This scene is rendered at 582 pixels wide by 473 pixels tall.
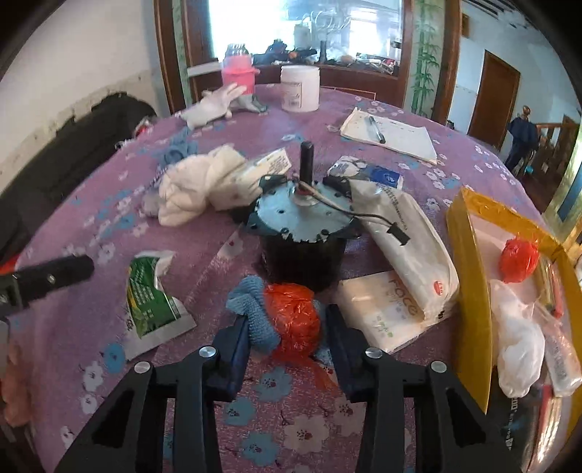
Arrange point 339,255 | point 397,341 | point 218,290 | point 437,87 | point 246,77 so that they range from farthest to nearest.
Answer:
point 437,87
point 246,77
point 218,290
point 339,255
point 397,341

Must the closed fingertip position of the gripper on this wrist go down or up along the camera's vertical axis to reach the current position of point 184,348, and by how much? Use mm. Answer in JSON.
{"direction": "down", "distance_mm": 24}

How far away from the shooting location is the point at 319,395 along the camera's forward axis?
104 mm

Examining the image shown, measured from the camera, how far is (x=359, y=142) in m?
0.309

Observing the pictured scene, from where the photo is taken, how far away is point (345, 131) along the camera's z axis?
1.076 ft

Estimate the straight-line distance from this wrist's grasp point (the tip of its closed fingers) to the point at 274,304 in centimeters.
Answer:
2.5

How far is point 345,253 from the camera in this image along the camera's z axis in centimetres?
16.8

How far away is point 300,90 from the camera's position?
0.373 metres

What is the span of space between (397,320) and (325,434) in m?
0.075

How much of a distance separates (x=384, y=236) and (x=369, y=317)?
0.149 ft

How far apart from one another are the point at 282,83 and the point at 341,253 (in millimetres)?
442

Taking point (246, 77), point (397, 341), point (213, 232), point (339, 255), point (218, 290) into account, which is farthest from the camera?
point (246, 77)

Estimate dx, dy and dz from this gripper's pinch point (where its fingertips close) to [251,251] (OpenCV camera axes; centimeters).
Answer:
(-2.8, -3.6, 4.0)

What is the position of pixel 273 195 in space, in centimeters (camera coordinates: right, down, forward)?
(-0.8, -3.4, 13.3)

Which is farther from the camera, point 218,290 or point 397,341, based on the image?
point 218,290

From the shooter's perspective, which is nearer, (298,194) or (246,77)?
(298,194)

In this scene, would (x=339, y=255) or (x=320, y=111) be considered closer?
(x=339, y=255)

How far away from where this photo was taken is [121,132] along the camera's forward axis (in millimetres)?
878

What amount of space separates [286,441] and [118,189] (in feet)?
1.167

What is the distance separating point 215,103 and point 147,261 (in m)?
0.391

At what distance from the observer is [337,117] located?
385 millimetres

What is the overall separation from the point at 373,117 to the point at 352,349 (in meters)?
0.477

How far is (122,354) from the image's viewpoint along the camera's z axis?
0.114 metres

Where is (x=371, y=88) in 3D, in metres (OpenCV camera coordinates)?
(0.409, -0.787, 0.815)

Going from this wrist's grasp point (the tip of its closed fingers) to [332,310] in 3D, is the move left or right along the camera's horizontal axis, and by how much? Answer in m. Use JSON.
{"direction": "right", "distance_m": 0.022}

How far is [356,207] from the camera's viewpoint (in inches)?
5.13

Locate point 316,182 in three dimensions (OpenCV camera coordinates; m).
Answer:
(0.019, -0.045, 0.141)
